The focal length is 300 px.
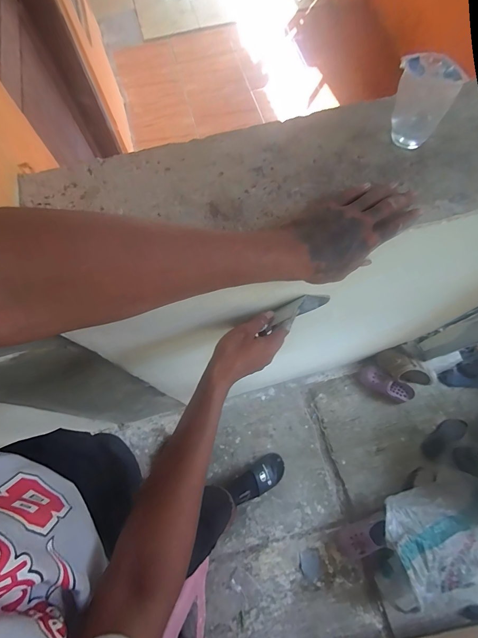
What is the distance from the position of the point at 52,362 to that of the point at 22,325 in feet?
1.308

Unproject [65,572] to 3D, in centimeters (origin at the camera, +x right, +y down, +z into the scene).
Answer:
(-14.6, 21.4, 25.0)

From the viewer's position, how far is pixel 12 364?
1.583 feet

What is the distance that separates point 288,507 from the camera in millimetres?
1190

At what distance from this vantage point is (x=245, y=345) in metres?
0.412

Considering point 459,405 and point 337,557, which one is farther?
point 459,405

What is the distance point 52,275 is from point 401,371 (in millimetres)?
1327

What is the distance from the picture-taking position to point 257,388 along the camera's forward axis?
1346 millimetres

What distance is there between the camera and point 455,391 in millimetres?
1336

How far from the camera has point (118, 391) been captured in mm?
816

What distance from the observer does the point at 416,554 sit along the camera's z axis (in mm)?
962

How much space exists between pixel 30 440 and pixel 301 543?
1144mm

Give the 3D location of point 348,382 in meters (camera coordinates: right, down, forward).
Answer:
(0.494, 0.286, 1.377)

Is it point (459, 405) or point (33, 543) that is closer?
point (33, 543)

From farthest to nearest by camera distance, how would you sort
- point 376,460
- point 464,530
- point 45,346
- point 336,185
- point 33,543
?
1. point 376,460
2. point 464,530
3. point 45,346
4. point 336,185
5. point 33,543

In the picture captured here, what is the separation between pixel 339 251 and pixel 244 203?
14.0cm

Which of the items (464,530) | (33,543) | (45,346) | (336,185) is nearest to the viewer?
(33,543)

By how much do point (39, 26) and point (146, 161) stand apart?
1.116 meters

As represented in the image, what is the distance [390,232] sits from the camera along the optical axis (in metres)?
0.352

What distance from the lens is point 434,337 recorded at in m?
1.160

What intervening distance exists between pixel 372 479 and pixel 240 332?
45.28 inches

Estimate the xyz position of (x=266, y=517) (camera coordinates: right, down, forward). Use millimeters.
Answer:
(107, 776, 1178)

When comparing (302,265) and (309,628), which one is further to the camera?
(309,628)
